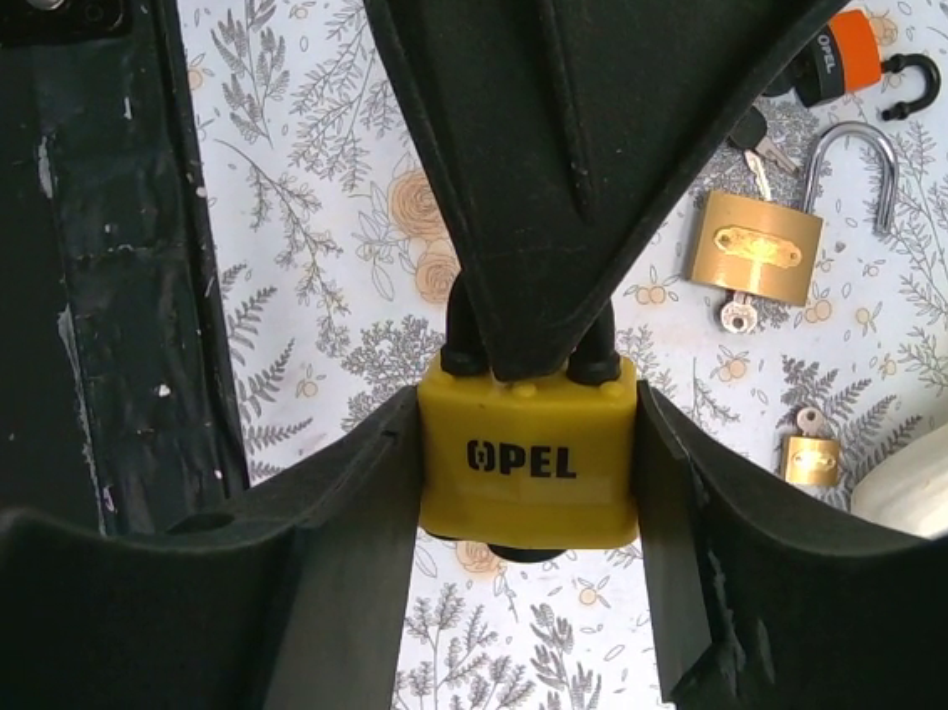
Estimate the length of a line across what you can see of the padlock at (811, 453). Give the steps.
True size ~ 4.1 cm
Edges: (810, 484), (814, 409)
Size in pixels = sqrt((814 - 810)**2 + (484 - 409)**2) = 75 px
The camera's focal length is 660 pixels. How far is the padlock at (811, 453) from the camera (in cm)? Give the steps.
Depth = focal length * true size / size in pixels = 660 * 4.1 / 75 = 36.1 cm
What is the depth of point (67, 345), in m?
0.34
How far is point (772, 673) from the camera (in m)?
0.06
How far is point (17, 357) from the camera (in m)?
0.34
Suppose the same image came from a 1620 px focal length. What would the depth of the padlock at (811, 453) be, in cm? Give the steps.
Depth = focal length * true size / size in pixels = 1620 * 4.1 / 75 = 88.6 cm
